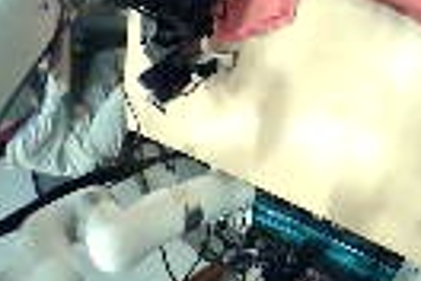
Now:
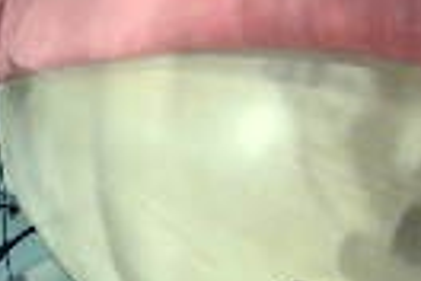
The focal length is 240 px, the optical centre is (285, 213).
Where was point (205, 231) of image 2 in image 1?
out of view
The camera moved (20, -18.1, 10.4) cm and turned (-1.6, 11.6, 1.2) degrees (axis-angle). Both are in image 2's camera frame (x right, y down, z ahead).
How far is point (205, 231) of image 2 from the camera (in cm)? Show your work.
In image 1: out of view, so can't triangulate
Depth by eye ≈ 12.7 cm
